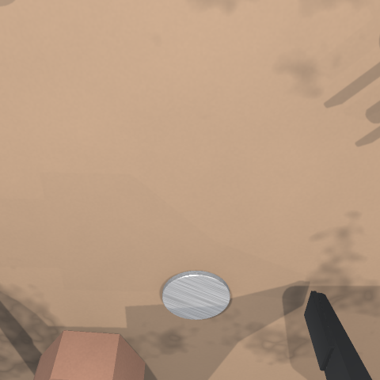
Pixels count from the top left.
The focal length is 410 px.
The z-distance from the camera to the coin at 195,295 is 12 cm.
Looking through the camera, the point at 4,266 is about 12 cm away.
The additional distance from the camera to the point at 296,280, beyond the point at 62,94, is 3 cm.
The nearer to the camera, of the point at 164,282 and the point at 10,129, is the point at 10,129.
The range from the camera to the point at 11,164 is 10 cm.
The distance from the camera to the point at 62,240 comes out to 11 cm.
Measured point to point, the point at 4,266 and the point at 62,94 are 6 cm apart.
